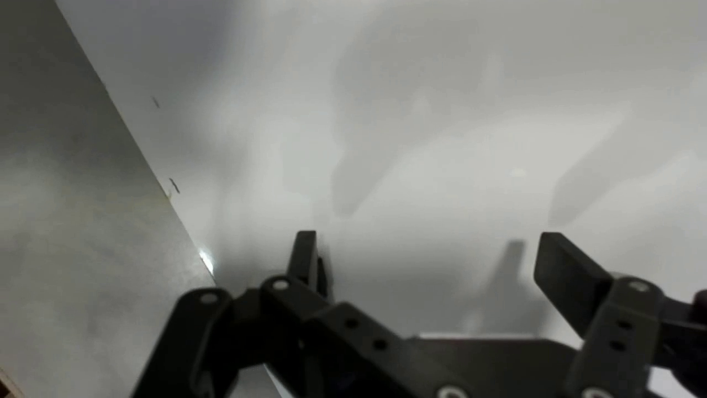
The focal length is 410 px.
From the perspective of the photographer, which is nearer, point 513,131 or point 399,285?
point 513,131

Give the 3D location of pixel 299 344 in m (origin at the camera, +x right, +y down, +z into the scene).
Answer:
(-0.014, 0.035, 0.100)

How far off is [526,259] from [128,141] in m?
0.183

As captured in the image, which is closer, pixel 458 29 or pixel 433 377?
pixel 433 377

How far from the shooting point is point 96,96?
0.547ft

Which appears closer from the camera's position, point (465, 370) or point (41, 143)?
point (465, 370)

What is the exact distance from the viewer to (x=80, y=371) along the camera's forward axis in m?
0.231

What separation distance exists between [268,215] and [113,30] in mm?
93

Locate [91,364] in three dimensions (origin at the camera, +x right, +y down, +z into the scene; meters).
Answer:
(-0.148, 0.092, 0.228)

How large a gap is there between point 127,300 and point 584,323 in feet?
0.677

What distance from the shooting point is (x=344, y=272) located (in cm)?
19.2

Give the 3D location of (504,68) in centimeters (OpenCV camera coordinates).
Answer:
(5.7, -5.1, 15.5)

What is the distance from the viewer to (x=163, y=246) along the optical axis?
0.195 meters

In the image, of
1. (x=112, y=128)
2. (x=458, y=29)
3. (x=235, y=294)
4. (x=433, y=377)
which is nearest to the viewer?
(x=433, y=377)

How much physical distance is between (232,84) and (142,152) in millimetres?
51

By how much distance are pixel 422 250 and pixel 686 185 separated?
0.369ft

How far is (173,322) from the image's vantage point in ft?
0.321

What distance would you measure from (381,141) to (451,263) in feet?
0.218

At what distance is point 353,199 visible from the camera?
0.582 ft

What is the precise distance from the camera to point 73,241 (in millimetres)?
196

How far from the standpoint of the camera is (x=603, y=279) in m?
0.125

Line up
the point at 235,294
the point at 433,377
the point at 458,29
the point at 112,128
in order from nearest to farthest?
1. the point at 433,377
2. the point at 458,29
3. the point at 112,128
4. the point at 235,294

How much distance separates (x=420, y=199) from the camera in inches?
6.93
